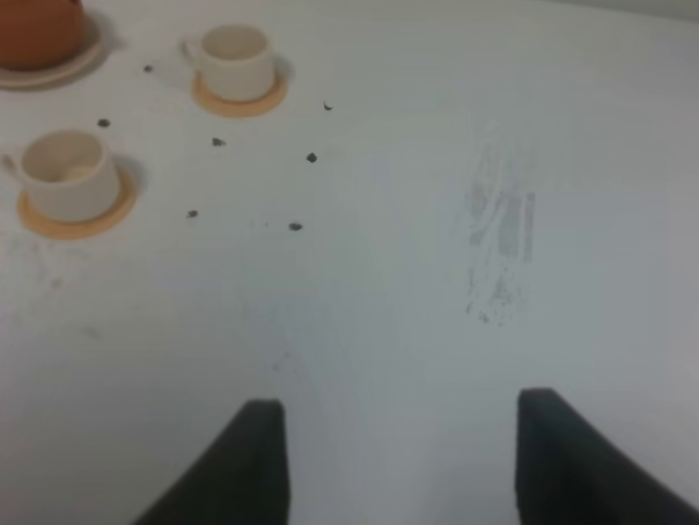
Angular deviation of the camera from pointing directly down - 40 degrees
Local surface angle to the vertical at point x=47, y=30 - 11 degrees
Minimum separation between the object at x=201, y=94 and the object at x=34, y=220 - 8.9 cm
